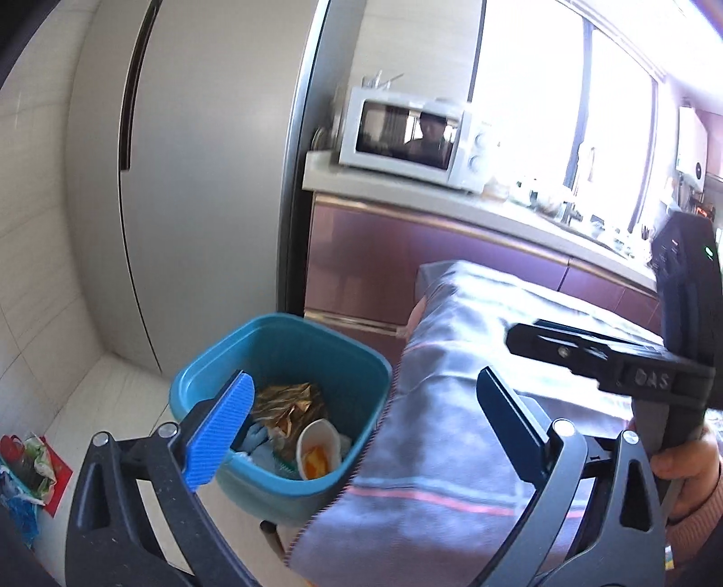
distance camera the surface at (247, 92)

about 413 mm

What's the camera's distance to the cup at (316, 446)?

about 310 mm

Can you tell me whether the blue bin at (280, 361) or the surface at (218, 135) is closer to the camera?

the blue bin at (280, 361)

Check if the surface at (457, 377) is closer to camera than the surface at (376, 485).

no

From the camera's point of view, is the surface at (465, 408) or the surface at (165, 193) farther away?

the surface at (165, 193)

